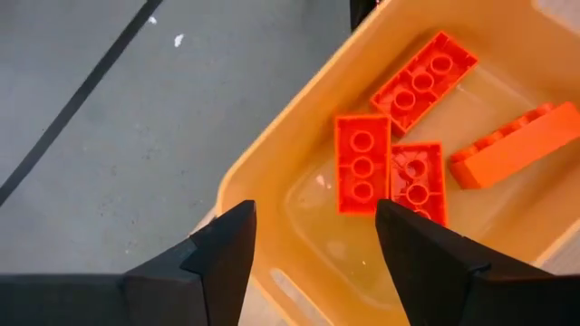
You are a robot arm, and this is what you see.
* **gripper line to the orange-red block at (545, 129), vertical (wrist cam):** 0.8 in up
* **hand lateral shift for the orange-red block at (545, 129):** 4.8 in right
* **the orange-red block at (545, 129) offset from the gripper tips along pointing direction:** 2.1 in
